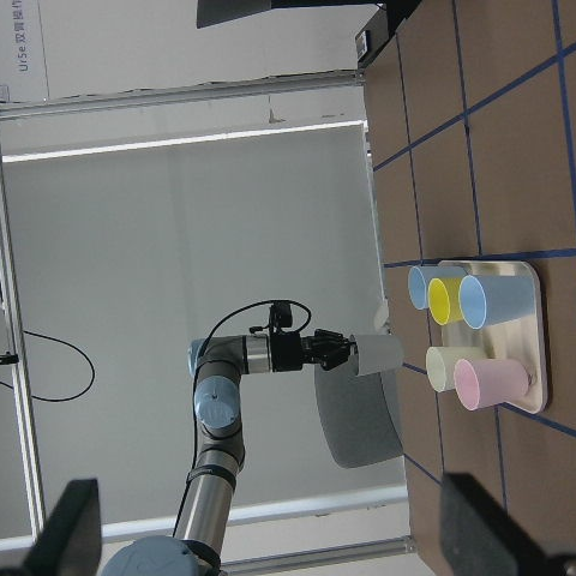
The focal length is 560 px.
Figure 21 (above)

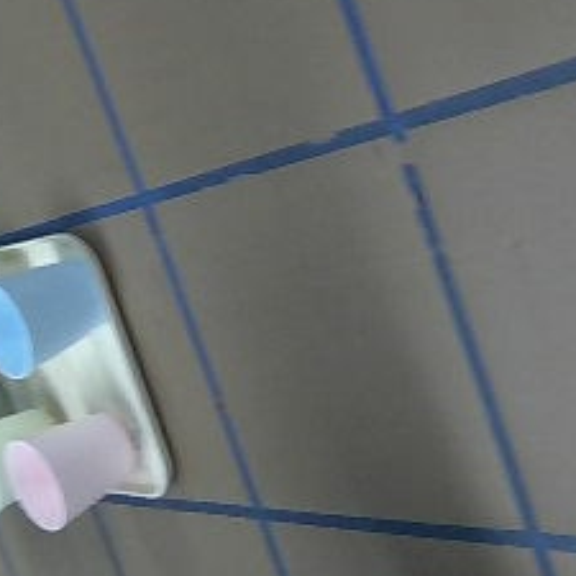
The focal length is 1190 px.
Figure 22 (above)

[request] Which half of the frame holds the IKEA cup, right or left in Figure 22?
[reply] left
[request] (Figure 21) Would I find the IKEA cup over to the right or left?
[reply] right
